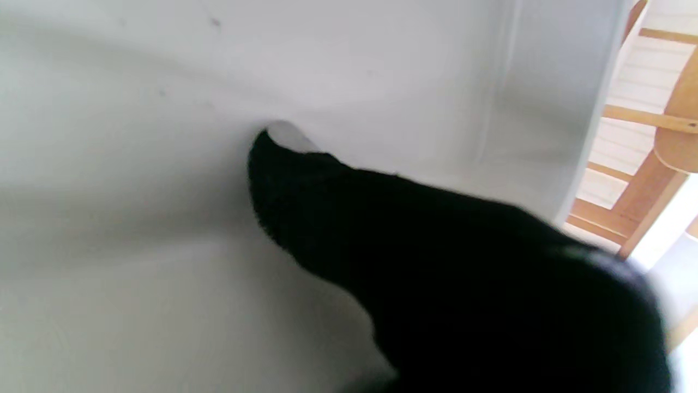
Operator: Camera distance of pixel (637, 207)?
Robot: 25.7 cm.
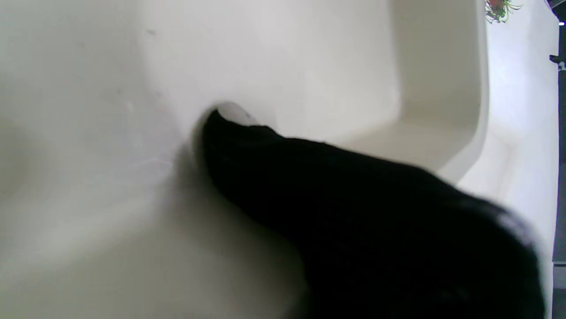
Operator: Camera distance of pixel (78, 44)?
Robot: 9.1 cm.
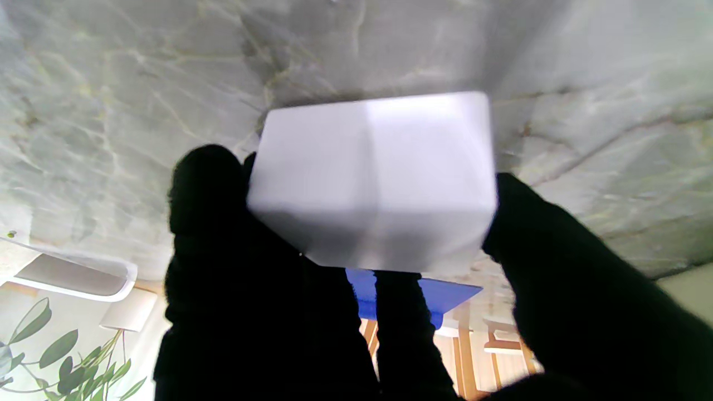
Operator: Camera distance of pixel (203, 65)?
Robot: 7.7 cm.
